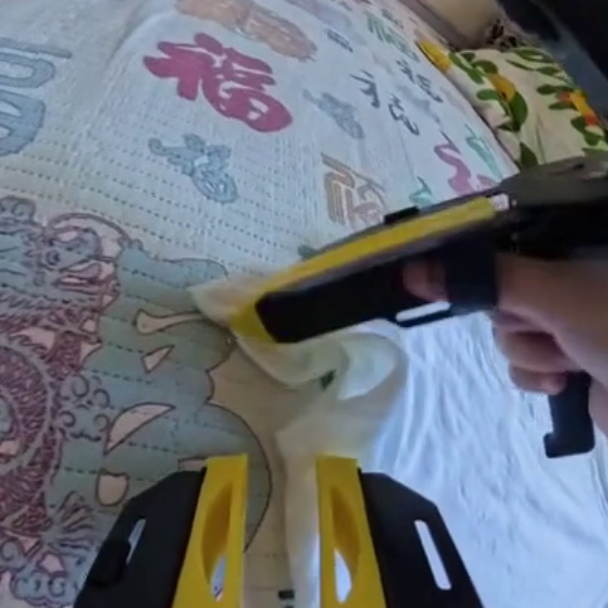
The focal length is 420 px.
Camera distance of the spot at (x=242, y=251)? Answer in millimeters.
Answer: 245 mm.
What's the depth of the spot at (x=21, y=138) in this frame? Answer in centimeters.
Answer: 20.0 cm.
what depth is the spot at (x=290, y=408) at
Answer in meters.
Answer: 0.205 m.
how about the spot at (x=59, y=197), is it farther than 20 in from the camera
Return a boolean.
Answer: False
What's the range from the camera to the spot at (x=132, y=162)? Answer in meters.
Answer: 0.234 m.
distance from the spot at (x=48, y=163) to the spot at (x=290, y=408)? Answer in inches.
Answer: 7.2 in.
